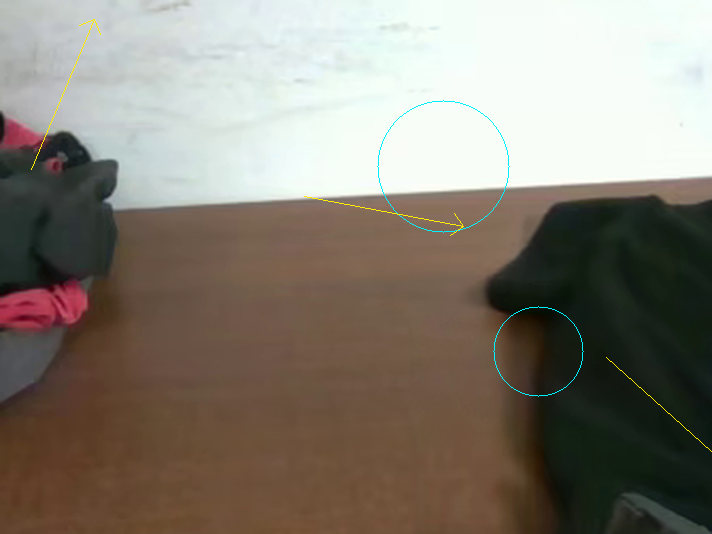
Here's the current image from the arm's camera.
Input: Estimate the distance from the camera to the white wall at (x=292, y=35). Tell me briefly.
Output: Approximately 22.2 in.
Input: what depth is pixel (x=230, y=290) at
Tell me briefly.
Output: Around 19.1 in.
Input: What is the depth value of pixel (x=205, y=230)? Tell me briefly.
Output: Around 22.4 in.
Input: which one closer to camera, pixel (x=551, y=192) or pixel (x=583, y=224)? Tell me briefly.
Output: Pixel (x=583, y=224), it seems.
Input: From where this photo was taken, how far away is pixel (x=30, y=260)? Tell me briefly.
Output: The camera is 14.2 in from pixel (x=30, y=260).
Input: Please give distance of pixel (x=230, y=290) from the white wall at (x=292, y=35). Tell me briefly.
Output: Roughly 8.7 in in a straight line.
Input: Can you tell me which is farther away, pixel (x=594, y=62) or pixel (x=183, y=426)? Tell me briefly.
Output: That's pixel (x=594, y=62).
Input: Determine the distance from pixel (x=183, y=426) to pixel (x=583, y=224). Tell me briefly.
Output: Looks like 13.4 in.
